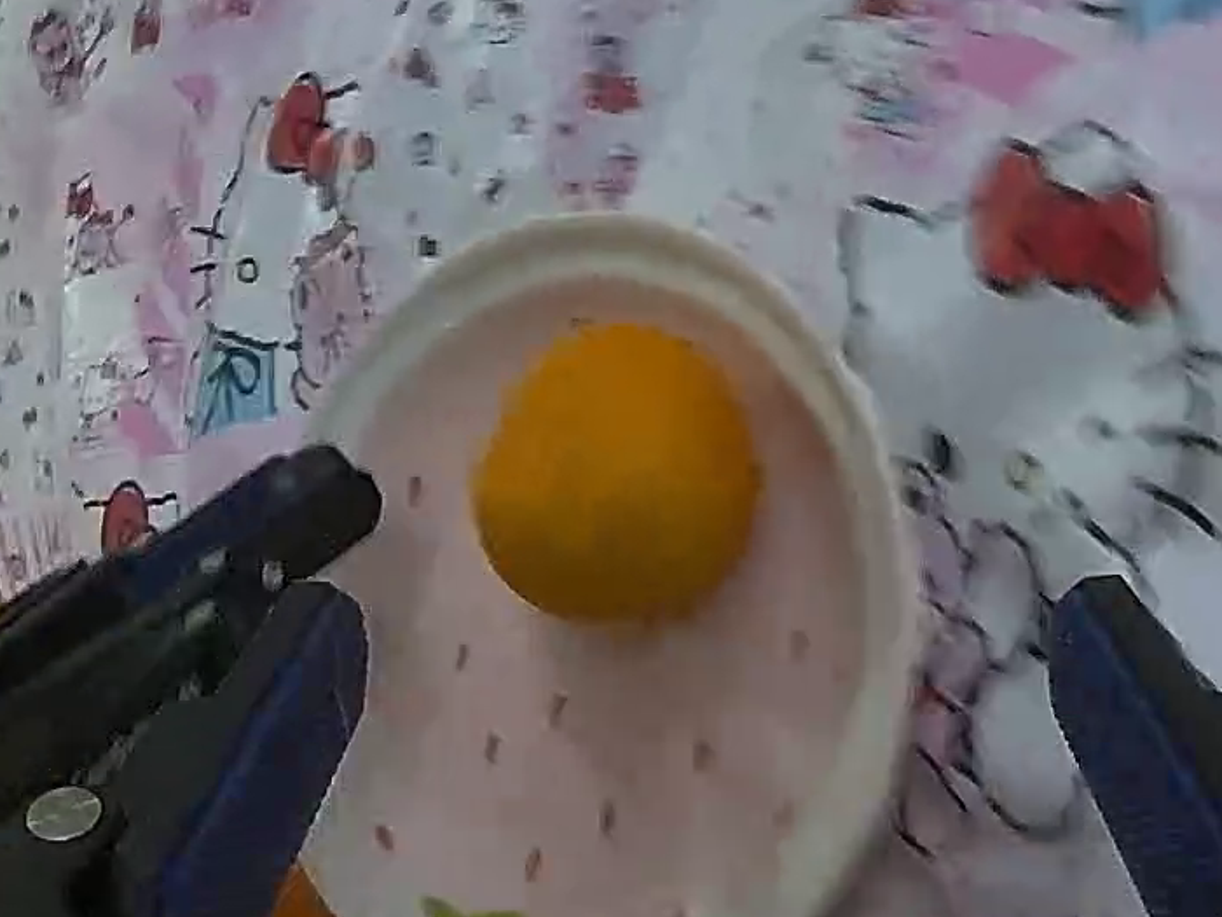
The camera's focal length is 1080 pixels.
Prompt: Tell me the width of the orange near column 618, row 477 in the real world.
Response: ~57 millimeters

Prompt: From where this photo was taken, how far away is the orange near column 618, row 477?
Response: ~209 millimeters

